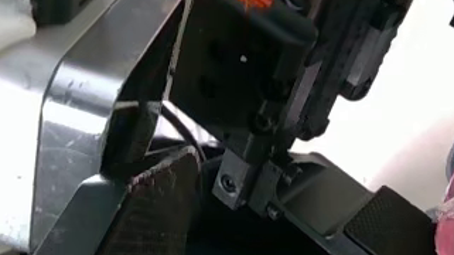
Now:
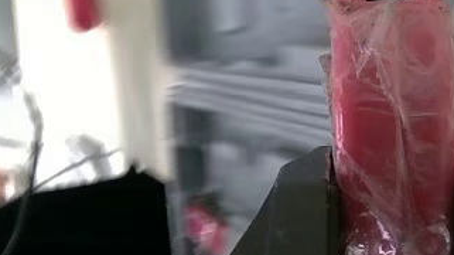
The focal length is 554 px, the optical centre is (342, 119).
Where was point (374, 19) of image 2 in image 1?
moved
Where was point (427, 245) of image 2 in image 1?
moved
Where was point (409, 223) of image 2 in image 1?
moved
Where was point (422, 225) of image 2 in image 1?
moved
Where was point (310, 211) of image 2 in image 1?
on the gripper
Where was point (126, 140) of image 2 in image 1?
hidden
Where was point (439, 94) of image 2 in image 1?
moved
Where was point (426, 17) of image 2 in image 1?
moved
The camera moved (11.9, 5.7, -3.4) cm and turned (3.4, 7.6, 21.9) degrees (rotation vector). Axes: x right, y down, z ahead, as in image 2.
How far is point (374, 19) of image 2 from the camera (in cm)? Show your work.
Match in image 1: it moved, so can't triangulate
Estimated depth ≈ 7.6 cm
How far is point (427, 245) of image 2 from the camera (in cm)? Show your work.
Match in image 1: it moved, so can't triangulate
Estimated depth ≈ 8.0 cm
